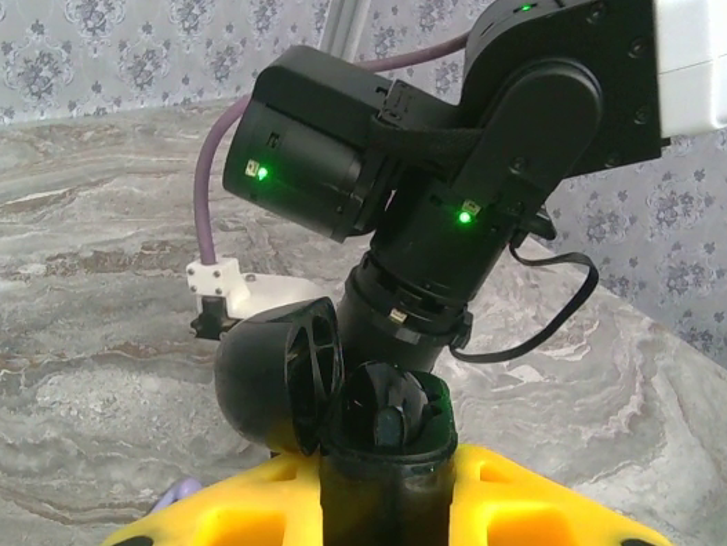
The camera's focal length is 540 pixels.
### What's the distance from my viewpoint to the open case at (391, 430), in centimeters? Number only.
7.4

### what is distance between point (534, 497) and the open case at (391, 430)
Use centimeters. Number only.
2.1

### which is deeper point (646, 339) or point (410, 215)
point (646, 339)

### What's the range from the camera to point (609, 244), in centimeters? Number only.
69.5

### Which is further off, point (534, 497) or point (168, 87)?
point (168, 87)

